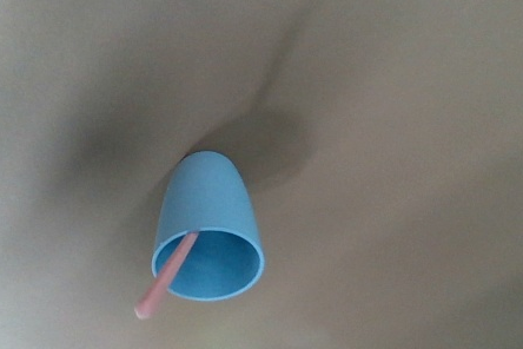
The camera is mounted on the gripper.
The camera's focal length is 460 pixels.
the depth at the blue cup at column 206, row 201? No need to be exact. Approx. 31 cm.
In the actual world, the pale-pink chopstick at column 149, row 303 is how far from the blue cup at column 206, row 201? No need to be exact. Approx. 8 cm.
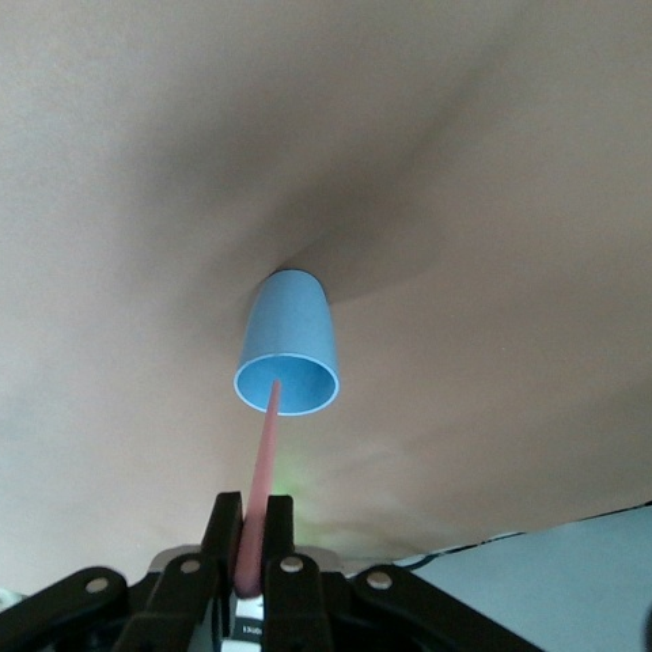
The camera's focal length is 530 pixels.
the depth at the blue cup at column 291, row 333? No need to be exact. Approx. 38 cm.
